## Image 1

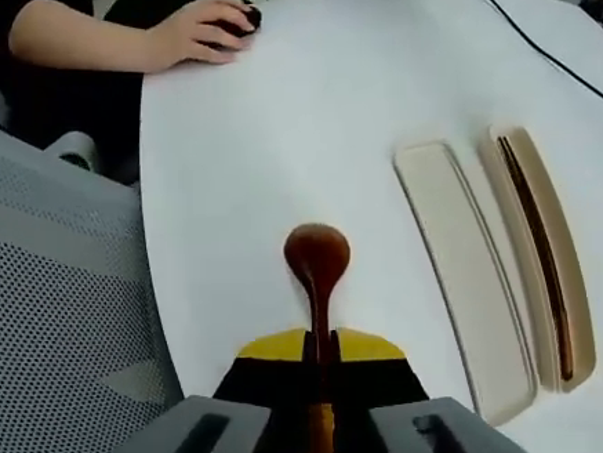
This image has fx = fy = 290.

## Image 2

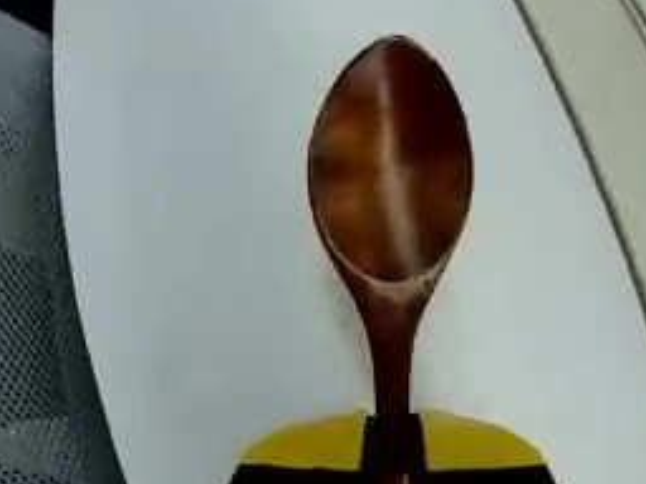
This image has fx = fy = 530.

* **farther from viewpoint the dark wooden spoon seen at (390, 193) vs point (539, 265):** Point (539, 265)
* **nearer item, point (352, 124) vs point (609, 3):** Point (352, 124)
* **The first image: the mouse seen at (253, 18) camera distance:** 28.5 cm
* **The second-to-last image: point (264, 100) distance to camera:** 26.0 cm
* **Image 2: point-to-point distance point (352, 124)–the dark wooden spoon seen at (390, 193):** 2.0 cm
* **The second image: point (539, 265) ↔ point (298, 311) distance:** 8.4 cm
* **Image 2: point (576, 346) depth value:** 16.5 cm
